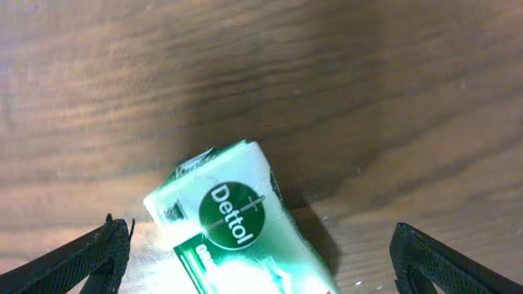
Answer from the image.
### How far should the end effector advance along its axis to be level with the green packet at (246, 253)?
0.009 m

### Sighting down the gripper, is the green packet within 0.03 m of that line?
yes

